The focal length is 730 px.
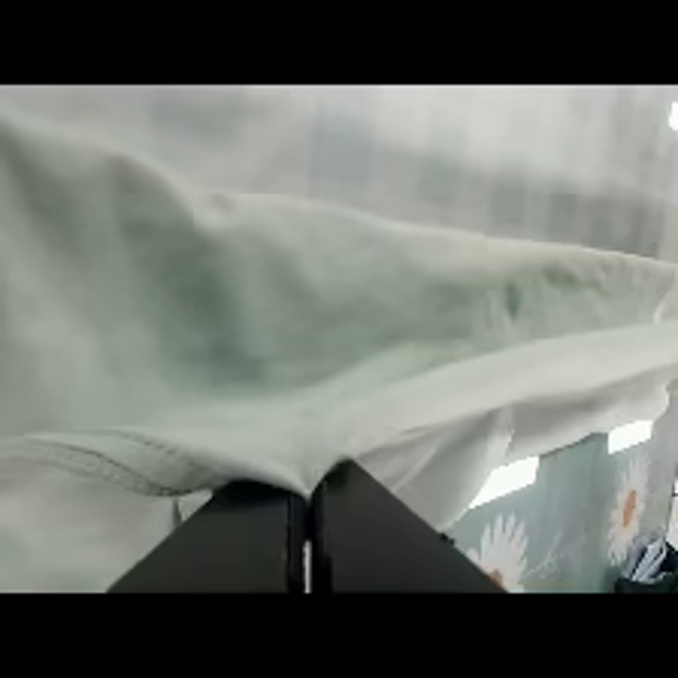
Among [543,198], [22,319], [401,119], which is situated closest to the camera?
[22,319]

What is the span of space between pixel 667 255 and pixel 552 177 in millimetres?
279

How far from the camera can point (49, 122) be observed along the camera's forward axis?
20.6 cm

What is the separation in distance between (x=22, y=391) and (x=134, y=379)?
0.04 meters

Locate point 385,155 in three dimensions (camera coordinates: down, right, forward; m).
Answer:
(-0.088, 0.031, 0.327)

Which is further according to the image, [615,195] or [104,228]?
[615,195]

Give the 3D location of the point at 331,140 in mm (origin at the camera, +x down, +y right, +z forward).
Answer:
(-86, 6, 298)

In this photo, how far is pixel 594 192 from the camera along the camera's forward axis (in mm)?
518

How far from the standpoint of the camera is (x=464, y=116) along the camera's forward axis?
37.1 cm

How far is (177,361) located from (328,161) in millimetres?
110

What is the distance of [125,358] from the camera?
23.1cm

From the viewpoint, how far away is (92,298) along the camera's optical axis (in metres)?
0.22

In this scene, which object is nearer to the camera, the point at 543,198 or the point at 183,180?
the point at 183,180

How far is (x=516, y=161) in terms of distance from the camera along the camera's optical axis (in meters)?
0.42

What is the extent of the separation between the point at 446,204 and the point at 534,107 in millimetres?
107

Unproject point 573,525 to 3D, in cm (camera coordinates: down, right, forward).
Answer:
(14.4, 21.3, 60.0)

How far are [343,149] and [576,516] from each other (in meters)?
0.42

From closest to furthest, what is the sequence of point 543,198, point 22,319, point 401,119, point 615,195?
point 22,319, point 401,119, point 543,198, point 615,195

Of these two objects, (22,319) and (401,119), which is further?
(401,119)

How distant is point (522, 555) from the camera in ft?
1.72

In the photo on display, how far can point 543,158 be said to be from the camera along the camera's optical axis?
447mm

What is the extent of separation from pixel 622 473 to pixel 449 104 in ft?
1.51

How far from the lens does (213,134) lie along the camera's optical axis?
251mm
